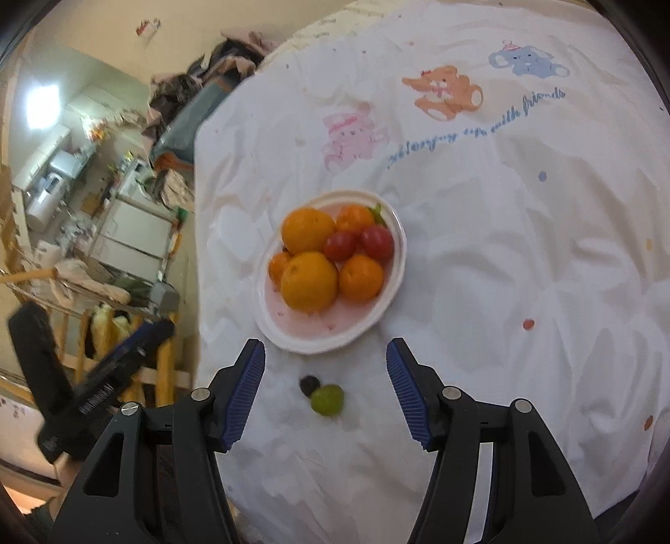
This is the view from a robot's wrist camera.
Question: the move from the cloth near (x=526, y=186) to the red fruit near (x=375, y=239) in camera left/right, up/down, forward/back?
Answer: Left by 5.5 inches, down by 1.9 inches, forward by 2.5 inches.

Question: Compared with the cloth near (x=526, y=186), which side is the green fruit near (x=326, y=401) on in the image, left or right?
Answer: Left.

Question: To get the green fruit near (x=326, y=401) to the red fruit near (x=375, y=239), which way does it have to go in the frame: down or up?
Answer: Up.

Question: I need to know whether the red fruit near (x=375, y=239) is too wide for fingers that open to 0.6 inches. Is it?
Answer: Yep.

